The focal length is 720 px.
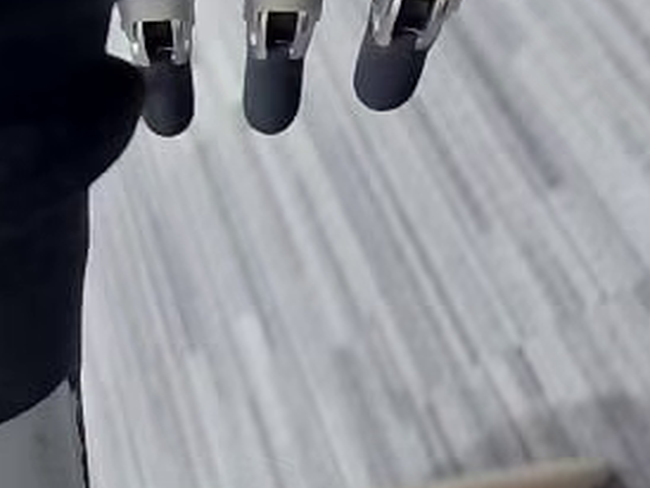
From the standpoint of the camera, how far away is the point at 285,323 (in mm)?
881

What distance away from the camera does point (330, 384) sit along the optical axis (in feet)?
2.693

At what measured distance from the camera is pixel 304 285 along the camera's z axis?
2.874 ft

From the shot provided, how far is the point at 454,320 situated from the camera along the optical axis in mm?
741

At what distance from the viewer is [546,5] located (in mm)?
744

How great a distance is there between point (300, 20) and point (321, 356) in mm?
694

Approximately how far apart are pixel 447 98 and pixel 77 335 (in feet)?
2.487

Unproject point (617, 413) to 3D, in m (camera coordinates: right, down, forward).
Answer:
(0.235, 0.141, 0.630)

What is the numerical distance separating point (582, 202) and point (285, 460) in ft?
1.399

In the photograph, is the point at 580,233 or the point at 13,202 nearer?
the point at 13,202

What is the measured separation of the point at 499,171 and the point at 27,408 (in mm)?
711

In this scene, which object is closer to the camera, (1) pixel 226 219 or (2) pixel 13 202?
(2) pixel 13 202

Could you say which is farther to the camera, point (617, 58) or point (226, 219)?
point (226, 219)

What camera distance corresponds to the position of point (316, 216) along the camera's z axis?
2.891ft

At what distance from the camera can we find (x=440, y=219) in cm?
77.4

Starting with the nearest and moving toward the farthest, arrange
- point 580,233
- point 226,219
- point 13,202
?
point 13,202 < point 580,233 < point 226,219

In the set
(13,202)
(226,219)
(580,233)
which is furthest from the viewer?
(226,219)

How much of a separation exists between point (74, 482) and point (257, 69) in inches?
5.16

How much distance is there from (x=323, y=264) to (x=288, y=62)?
68.7cm

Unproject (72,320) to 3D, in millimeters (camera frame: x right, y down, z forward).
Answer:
(-25, 8, 67)

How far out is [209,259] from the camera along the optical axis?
98.7cm

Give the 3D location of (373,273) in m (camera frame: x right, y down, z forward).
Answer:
(0.051, 0.034, 0.813)

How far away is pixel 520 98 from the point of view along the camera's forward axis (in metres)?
0.744
